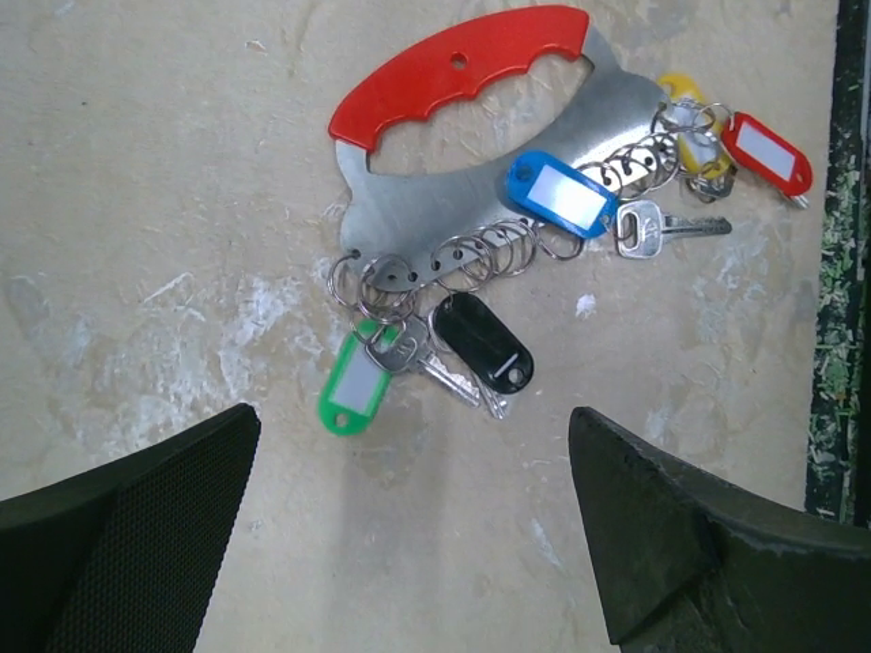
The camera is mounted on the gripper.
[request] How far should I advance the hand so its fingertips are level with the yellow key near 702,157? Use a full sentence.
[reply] Moving straight along its axis, the tool tip reaches the level of the yellow key near 702,157 after 128 mm.
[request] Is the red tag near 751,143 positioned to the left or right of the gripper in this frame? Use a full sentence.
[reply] With respect to the fingers, the red tag near 751,143 is located on the right.
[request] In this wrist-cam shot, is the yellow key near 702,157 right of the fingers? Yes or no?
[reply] Yes.
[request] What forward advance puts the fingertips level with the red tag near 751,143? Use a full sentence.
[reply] The fingertips would come level with the red tag near 751,143 after a forward move of 130 mm.
